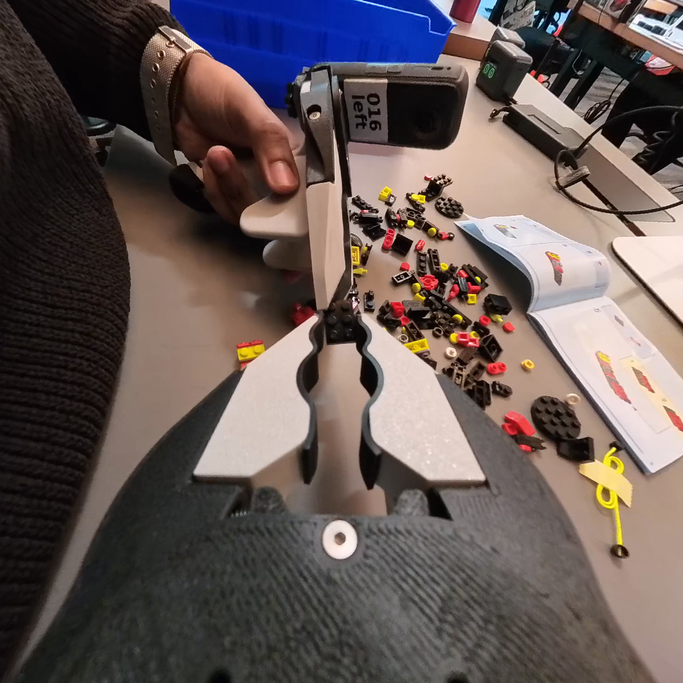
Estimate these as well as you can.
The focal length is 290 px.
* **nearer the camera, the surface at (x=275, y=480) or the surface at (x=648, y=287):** The surface at (x=275, y=480).
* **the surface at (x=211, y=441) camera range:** 7 cm.
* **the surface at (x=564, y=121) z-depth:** 54 cm.
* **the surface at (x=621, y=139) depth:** 168 cm.
